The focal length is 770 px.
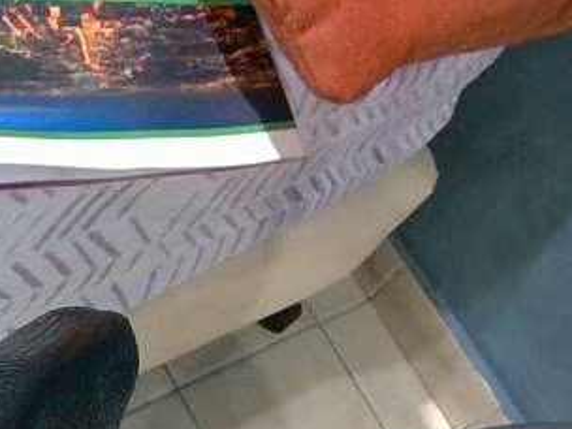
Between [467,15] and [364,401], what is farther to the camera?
[364,401]

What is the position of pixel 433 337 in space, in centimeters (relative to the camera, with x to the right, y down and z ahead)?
(16.8, 14.0, 85.8)

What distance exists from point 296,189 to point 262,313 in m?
0.27

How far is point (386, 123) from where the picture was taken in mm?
488

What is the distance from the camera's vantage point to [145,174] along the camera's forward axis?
0.36 meters

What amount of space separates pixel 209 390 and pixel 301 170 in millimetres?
400

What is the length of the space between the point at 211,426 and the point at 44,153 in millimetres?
498

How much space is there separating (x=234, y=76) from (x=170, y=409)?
0.46 meters

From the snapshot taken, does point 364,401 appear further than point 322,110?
Yes

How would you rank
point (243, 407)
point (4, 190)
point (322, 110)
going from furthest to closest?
point (243, 407), point (322, 110), point (4, 190)

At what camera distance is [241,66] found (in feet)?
1.32

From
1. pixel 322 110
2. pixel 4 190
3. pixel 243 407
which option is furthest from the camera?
pixel 243 407

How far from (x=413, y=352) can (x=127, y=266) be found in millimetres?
521

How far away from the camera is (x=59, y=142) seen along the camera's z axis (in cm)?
33.9

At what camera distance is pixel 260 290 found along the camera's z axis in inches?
25.90

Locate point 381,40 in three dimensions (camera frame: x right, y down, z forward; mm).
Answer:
(42, -77, 344)

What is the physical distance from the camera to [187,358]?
0.80m

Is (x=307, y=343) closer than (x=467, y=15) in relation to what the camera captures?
No

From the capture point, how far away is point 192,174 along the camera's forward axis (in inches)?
15.09

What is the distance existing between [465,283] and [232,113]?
1.645ft

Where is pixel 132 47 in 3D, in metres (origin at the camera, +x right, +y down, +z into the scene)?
(-0.073, -0.079, 0.379)

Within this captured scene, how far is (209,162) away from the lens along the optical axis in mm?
376

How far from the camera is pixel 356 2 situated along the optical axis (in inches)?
13.40
